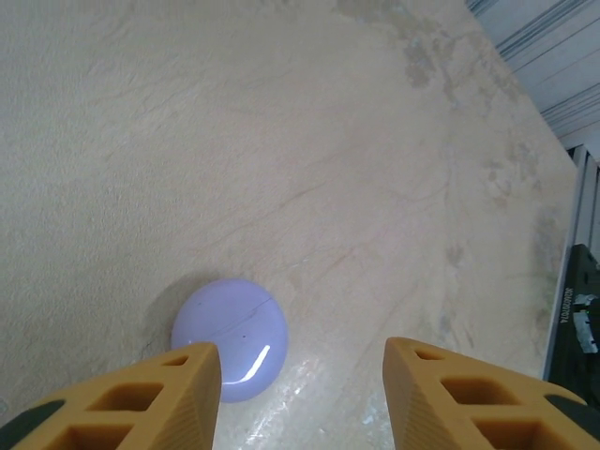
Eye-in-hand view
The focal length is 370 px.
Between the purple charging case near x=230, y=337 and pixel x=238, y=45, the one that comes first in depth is the purple charging case near x=230, y=337.
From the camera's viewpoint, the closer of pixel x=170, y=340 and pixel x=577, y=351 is pixel x=170, y=340.
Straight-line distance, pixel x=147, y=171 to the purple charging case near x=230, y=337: 3 inches.
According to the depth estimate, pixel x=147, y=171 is 7 inches from the camera.
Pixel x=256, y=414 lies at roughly 6 inches from the camera.
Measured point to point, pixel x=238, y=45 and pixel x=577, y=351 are 14 inches apart.
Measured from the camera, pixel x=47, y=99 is 6 inches away.
